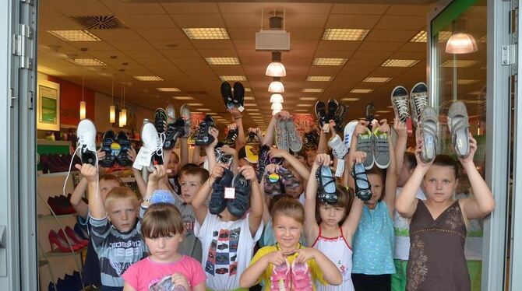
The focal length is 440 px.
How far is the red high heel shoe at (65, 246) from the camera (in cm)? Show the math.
Edges: (48, 237), (84, 245)
Real size parallel to the image plane ~ 31.8 cm
Size in pixels = sqrt((84 - 48)**2 + (245 - 237)**2) = 37 px
Depth = focal length * real size / size in pixels = 440 * 31.8 / 37 = 378.2 cm
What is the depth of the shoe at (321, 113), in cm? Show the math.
Edges: (319, 100), (322, 127)
Real size parallel to the image plane ~ 18.7 cm
Size in pixels = sqrt((322 - 319)**2 + (127 - 100)**2) = 27 px
Depth = focal length * real size / size in pixels = 440 * 18.7 / 27 = 304.7 cm
